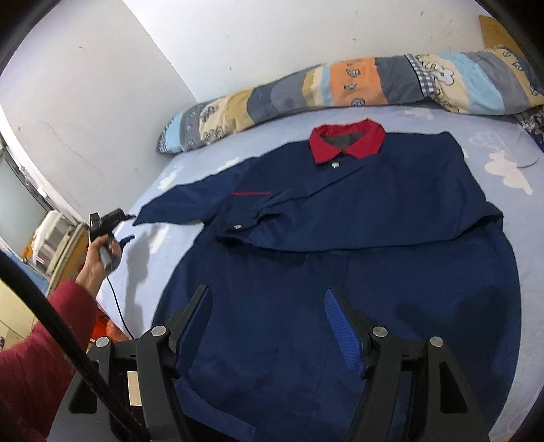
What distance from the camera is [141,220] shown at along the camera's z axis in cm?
64.3

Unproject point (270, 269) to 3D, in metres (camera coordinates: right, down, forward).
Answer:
(-0.007, 0.058, 0.291)

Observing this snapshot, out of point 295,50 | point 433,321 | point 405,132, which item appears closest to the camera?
point 433,321

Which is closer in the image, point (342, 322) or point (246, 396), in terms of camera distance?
point (342, 322)

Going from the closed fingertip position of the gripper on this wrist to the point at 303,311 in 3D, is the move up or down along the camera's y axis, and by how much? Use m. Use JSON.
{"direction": "down", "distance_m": 0.061}

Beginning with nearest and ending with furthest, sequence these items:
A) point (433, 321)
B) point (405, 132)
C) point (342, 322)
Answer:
point (342, 322)
point (433, 321)
point (405, 132)

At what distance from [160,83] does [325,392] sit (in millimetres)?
1492

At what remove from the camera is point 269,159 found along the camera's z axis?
503mm

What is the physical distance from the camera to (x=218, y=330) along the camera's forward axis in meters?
0.255

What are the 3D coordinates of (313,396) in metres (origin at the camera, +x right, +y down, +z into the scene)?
(0.040, 0.172, 0.159)

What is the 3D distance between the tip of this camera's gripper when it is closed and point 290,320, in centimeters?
12.5

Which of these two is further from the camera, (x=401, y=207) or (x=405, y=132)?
(x=405, y=132)

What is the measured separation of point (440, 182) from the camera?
245 millimetres

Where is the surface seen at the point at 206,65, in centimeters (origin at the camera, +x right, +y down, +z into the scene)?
(-41.5, -99.4, 93.6)

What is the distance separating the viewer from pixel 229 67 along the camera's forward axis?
94.6 cm

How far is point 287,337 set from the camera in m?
0.217

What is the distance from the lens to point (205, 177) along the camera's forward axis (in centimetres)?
60.9

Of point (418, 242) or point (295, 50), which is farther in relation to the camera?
point (295, 50)

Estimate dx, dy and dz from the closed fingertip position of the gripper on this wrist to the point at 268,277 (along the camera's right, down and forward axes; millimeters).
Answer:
(-9, 32, 152)

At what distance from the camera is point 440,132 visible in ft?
1.075

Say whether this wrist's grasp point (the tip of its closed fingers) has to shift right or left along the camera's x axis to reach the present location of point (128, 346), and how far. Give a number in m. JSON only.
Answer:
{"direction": "left", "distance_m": 0.061}

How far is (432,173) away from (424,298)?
0.697 ft

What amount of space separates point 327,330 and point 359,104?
64.1 centimetres

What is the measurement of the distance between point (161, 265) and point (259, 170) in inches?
13.08

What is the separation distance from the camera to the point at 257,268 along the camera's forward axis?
299 mm

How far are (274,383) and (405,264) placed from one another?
0.201 m

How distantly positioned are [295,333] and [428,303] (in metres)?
0.153
